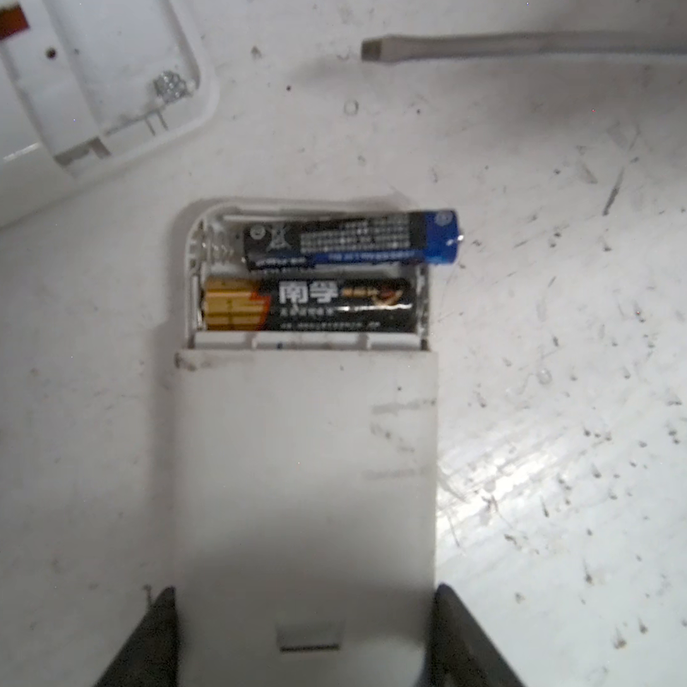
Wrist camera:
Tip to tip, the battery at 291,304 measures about 4 cm.
